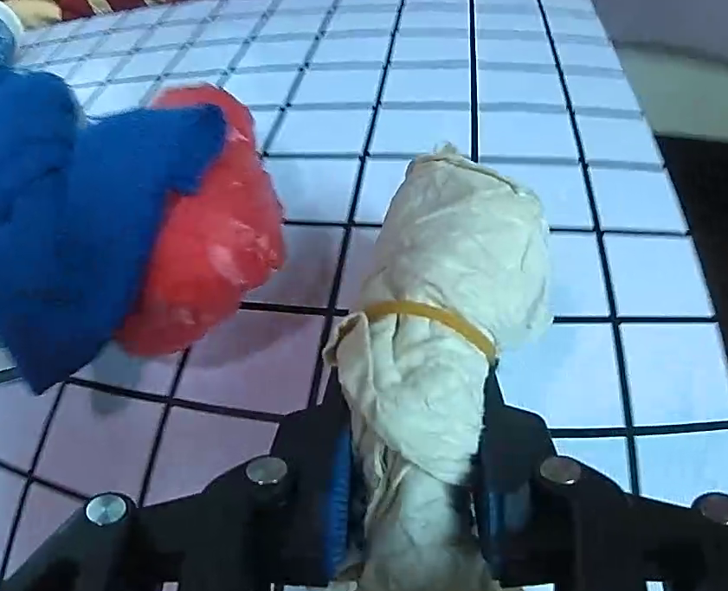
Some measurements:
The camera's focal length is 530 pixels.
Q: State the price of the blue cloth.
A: Can't tell from the photo.
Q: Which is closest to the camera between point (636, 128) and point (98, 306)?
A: Point (98, 306)
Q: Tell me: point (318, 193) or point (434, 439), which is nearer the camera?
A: Point (434, 439)
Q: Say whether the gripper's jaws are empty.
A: No, they are holding a pale wrapped bundle.
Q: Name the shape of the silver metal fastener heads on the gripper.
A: Round.
